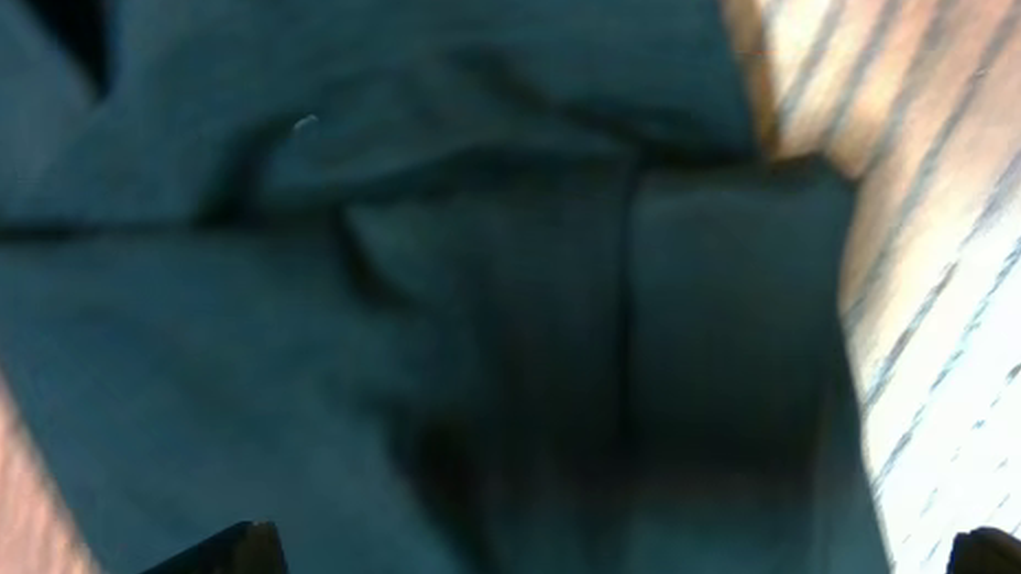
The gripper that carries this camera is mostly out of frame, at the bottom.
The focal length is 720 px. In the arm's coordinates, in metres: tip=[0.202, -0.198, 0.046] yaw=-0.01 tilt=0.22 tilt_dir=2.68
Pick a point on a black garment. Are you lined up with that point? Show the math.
Black garment: pixel (392, 276)
Where the gripper would land: (661, 408)
Gap right in the image ≈ -0.055 m
Gap up in the image ≈ 0.021 m
Image right, in the arm's axes = (cos(yaw), sin(yaw)) = (cos(-0.01), sin(-0.01)) = (1.000, -0.010)
Image up, in the arm's axes = (-sin(yaw), cos(yaw)) = (0.010, 1.000)
Move = gap right × image right + gap up × image up = -0.055 × (1.000, -0.010) + 0.021 × (0.010, 1.000) = (-0.055, 0.022) m
New position = tip + move = (0.202, -0.198) + (-0.055, 0.022) = (0.147, -0.176) m
Length of the move = √((-0.055)² + 0.022²) = 0.059 m
Lined up (within 0.02 m)? 0.059 ≥ 0.02, so no
